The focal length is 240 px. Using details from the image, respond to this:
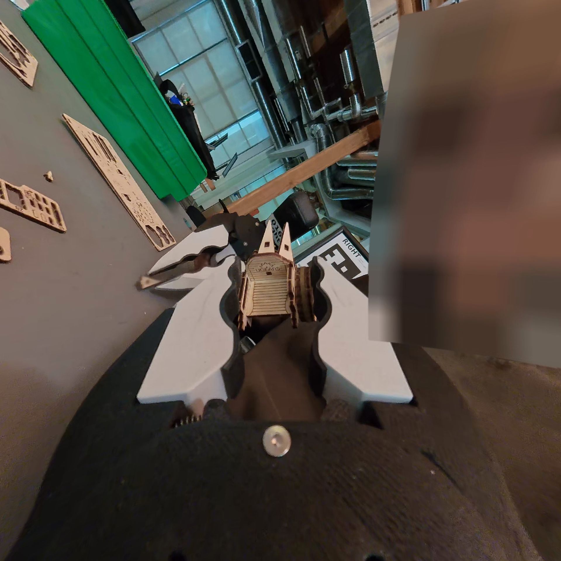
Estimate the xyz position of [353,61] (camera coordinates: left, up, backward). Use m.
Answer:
(-0.759, 2.262, -2.431)

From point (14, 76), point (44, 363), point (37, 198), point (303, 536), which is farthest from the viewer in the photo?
point (14, 76)

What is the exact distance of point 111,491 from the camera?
4.3 cm

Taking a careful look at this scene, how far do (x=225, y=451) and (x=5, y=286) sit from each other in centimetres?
13.8

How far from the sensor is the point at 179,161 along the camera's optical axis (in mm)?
417

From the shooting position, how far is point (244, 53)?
4917 mm

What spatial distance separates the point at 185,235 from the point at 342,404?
19.12 inches

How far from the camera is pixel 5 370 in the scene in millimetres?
94

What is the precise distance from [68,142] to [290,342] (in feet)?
1.193

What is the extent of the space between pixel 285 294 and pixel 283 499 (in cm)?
9.7

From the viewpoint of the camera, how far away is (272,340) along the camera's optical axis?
384 millimetres

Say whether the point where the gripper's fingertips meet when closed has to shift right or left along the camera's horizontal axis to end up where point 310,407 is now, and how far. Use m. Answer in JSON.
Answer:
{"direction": "right", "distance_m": 0.033}

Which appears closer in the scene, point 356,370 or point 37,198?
point 356,370

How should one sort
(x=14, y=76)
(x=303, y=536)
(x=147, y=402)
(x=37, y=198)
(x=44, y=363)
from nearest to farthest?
1. (x=303, y=536)
2. (x=147, y=402)
3. (x=44, y=363)
4. (x=37, y=198)
5. (x=14, y=76)

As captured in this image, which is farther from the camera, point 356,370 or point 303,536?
point 356,370

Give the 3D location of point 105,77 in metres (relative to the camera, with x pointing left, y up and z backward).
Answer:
(0.259, 0.300, -0.349)

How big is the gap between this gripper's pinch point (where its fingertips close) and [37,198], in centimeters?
16.8

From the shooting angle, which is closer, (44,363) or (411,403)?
(411,403)

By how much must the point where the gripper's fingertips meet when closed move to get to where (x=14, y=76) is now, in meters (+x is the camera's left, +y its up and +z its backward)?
(0.244, 0.172, -0.063)

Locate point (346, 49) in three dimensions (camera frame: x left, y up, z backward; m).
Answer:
(-0.663, 2.306, -2.347)

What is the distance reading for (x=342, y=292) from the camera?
10.1 centimetres

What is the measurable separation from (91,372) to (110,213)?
17.9cm

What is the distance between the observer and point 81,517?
0.040 metres

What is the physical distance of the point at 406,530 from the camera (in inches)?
1.54

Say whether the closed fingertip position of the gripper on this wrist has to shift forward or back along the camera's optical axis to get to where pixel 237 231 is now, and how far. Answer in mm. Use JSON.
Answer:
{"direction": "forward", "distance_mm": 136}

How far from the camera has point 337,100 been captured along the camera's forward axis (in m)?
3.456

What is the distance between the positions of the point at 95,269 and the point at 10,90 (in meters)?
0.177
